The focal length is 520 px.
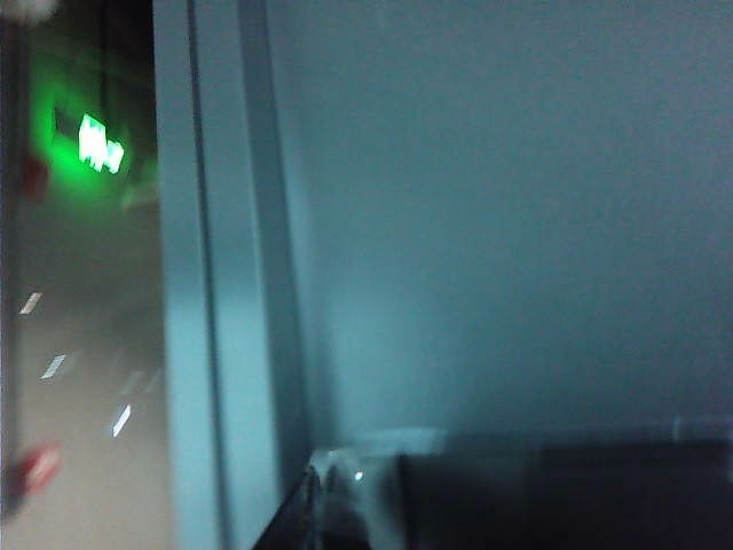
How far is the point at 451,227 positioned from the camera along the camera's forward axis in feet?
0.51

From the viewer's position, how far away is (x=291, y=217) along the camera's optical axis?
0.16 meters

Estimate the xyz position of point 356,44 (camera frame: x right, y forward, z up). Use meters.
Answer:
(-0.005, 0.171, 0.075)

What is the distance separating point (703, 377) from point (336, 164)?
118 mm

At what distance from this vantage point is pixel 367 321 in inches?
6.04

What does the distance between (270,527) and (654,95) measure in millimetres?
150

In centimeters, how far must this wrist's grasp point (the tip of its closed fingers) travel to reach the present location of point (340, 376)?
5.6

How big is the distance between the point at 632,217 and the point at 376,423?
92mm

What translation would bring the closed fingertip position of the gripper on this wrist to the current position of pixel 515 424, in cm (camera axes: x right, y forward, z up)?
(4.7, 4.5, -0.4)

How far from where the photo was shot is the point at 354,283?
156mm

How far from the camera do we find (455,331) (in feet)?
0.49

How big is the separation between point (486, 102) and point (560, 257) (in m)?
0.05

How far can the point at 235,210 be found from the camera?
156 millimetres

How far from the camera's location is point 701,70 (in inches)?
5.89

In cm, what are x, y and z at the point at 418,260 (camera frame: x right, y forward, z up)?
(1.4, 15.4, 0.4)

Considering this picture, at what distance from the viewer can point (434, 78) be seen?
0.538 feet

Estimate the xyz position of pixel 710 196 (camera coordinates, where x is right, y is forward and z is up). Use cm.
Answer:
(9.2, 14.3, 2.1)

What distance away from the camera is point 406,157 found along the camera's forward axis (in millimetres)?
161

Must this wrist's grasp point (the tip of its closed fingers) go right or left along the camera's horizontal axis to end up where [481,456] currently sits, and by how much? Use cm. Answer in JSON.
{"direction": "right", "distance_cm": 3.8}

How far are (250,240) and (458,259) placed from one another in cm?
6.1

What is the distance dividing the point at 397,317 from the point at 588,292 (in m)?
0.05
